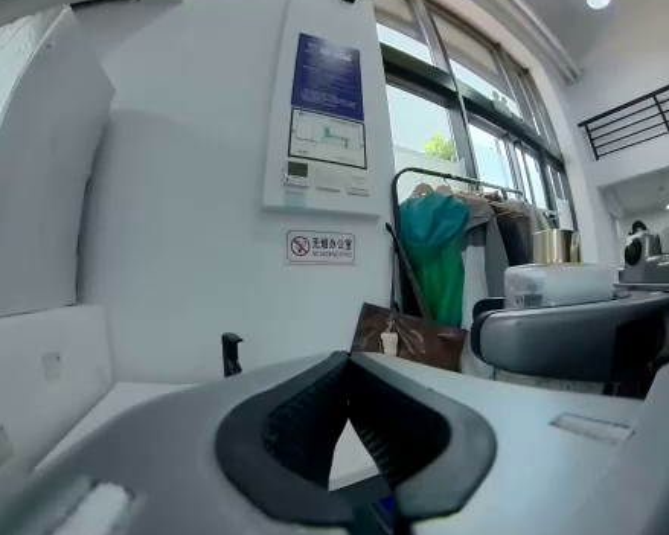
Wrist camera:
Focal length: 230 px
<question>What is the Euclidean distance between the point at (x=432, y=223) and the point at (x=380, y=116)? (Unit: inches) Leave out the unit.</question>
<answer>19.5</answer>
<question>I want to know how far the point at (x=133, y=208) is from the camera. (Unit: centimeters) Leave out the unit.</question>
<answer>54.7</answer>
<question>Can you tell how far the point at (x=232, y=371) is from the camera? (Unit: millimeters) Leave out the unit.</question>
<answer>537</answer>
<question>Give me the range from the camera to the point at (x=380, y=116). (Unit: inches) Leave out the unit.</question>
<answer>32.3</answer>
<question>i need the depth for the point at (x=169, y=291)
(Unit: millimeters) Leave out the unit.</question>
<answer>589</answer>
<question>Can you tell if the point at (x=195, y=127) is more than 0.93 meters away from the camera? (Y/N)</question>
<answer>N</answer>
